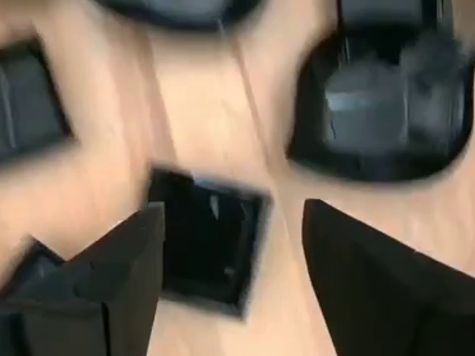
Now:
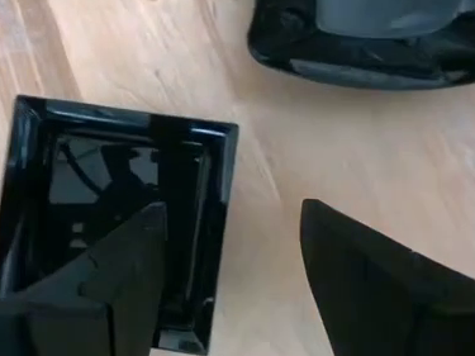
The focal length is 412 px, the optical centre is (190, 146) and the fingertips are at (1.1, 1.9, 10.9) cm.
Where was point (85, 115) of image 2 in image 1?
[182, 175]
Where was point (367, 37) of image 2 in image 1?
[348, 155]
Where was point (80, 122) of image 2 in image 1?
[178, 178]
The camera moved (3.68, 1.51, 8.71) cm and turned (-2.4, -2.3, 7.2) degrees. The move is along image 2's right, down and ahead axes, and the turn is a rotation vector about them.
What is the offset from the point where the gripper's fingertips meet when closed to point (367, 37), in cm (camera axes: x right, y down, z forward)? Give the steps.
In image 1: (348, 155)
Lens distortion: small
With the camera's turn undone = (348, 155) rotated by (2.4, 2.3, -7.2) degrees = (366, 117)
Disparity in y = 117 - 37 = 80 px
Pixels from centre = 117 - 146 = -29 px
Depth = (focal length · move down - pixels from centre · move ahead) / disparity = (412 · 1.51 - (-29) · 8.71) / 80 = (622.12 - (-252.59)) / 80 = 874.71 / 80 = 10.9 cm
Right of the camera = (x - centre x) · depth / focal length = (367 - 190) · 10.9 / 412 = 4.7 cm
Down from the camera = (y - centre y) · depth / focal length = (37 - 146) · 10.9 / 412 = -2.9 cm
From the fingertips = (right, down, depth) - fingertips = (4.7, -2.9, 10.9) - (1.1, 1.9, 10.9) = (3.6, -4.8, 0.0) cm
Is that point where the fingertips would close? no
